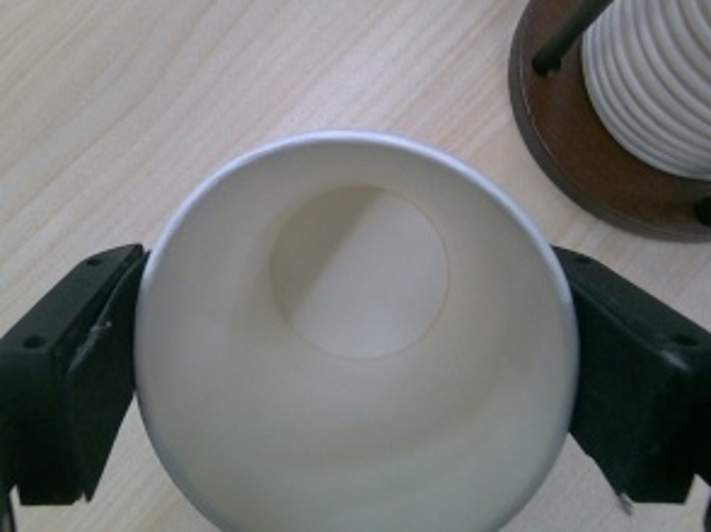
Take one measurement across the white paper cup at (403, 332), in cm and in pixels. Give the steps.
Physical span ≈ 6.5 cm
Edge pixels: (136, 332), (574, 332)
Apparent span = 574 − 136 = 438 px
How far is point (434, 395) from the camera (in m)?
0.09
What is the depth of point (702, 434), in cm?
6.1
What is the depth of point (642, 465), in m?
0.06
